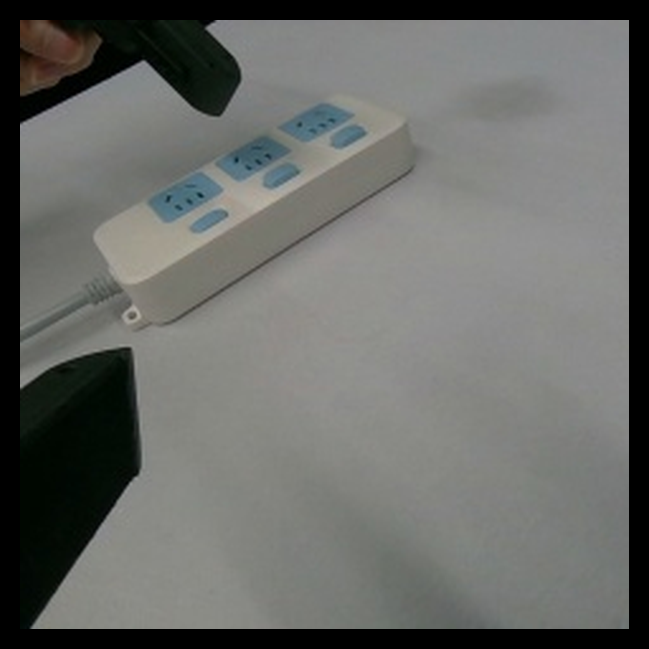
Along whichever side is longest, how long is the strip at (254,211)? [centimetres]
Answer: 16.1 cm
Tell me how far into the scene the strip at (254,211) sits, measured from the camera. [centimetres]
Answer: 26.0 cm
